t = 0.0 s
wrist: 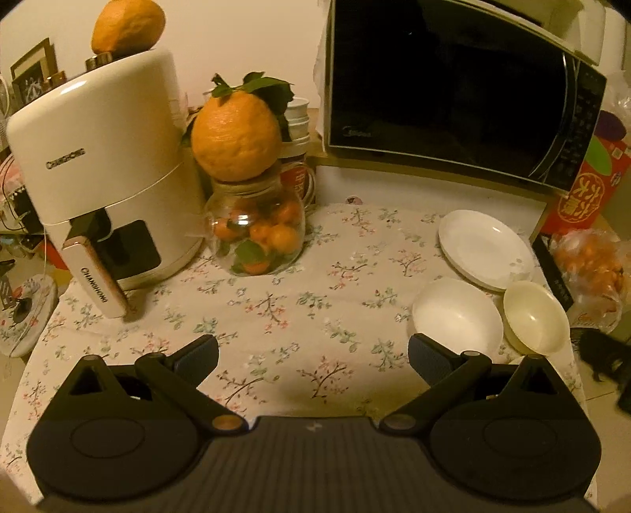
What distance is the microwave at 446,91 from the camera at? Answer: The camera is 0.281 metres from the microwave at 446,91.
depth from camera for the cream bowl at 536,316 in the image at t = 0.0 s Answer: Its depth is about 0.297 metres.
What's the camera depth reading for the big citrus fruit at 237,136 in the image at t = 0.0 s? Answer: Estimated at 0.234 metres.
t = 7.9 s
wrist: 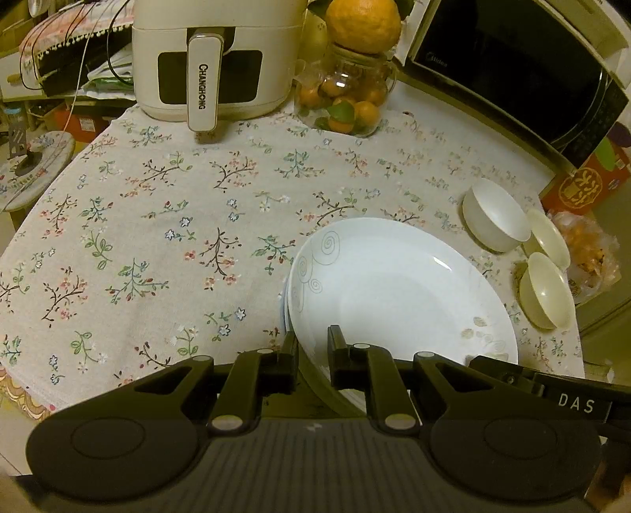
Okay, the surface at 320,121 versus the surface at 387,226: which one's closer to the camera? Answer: The surface at 387,226, I think.
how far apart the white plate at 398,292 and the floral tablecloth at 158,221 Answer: That's roughly 0.210 metres.
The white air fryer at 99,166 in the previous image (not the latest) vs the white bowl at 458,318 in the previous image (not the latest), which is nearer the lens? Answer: The white air fryer is closest.
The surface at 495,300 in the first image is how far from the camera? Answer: The camera is 0.332 metres from the surface at 495,300 in the first image.
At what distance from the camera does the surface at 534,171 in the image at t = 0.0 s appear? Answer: 0.327 metres, roughly.
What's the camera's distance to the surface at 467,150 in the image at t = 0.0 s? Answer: The camera is 0.334 metres from the surface at 467,150 in the image at t = 0.0 s.
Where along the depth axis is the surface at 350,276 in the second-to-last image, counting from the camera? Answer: Maybe 0.352 metres.
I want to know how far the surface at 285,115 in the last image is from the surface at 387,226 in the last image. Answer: I get 0.248 metres.
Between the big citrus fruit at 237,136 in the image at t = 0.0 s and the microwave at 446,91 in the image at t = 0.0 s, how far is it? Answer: ~0.253 metres
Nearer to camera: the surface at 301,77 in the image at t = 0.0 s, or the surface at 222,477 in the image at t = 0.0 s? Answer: The surface at 222,477 in the image at t = 0.0 s is closest.
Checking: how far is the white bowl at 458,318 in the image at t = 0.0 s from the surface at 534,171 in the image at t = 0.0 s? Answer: approx 0.262 metres
